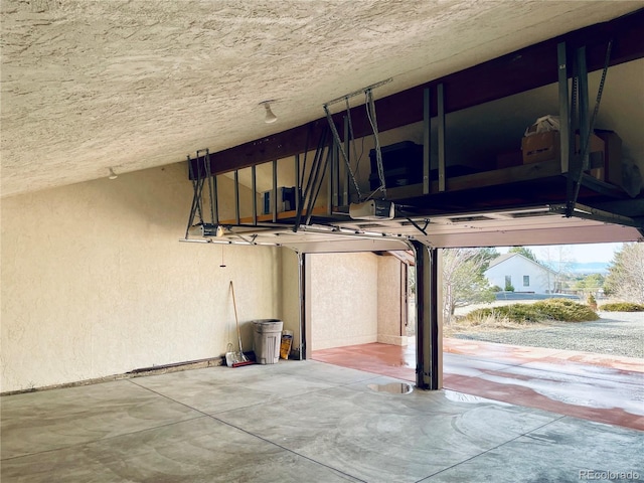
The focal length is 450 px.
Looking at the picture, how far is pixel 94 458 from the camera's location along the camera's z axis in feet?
12.9

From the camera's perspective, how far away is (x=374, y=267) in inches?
429

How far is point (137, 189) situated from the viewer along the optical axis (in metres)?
7.18

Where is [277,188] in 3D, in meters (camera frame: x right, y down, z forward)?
(-0.56, -0.67, 5.71)

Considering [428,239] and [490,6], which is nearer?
[490,6]

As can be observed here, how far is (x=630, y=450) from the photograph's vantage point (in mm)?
4102

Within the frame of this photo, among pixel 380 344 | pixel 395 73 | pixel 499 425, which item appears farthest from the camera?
pixel 380 344

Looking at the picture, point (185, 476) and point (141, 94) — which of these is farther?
point (185, 476)

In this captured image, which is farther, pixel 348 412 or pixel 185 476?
pixel 348 412

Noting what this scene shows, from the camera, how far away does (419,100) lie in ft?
13.2

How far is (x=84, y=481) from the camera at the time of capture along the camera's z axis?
3.49 m

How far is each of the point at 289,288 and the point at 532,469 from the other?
567cm

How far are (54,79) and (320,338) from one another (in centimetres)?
859

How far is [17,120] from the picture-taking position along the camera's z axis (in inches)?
80.7

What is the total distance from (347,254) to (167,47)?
9.00 m

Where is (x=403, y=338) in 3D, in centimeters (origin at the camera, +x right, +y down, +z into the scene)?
(185, 222, 1034)

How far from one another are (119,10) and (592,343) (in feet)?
38.1

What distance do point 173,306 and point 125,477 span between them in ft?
13.4

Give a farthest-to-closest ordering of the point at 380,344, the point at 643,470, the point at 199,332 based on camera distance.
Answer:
the point at 380,344 → the point at 199,332 → the point at 643,470

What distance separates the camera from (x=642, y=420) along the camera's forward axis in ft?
16.4

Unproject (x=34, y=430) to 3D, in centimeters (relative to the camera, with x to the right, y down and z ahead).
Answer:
(-295, 194, 465)

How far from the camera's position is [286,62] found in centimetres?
209

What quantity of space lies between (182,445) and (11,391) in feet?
10.5
